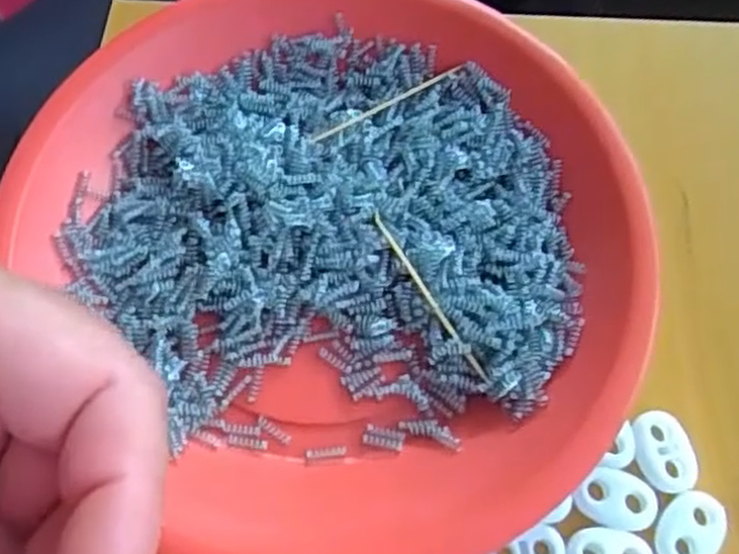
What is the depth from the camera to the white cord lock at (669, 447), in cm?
22.3
